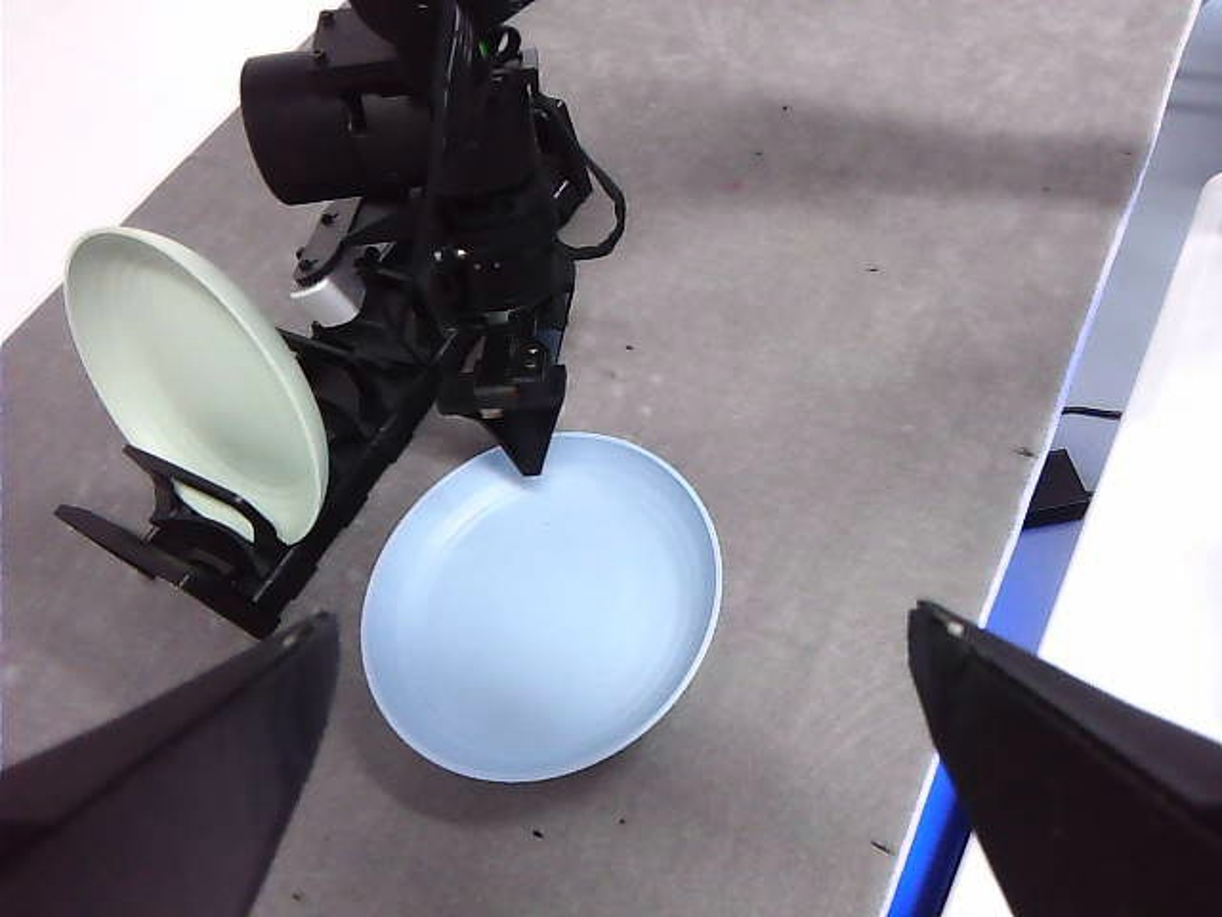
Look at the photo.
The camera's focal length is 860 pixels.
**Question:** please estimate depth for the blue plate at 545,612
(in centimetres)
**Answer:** 48 cm

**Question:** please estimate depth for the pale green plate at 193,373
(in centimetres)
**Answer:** 52 cm

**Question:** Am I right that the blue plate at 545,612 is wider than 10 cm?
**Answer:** yes

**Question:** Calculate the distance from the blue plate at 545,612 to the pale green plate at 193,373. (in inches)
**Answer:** 10 in

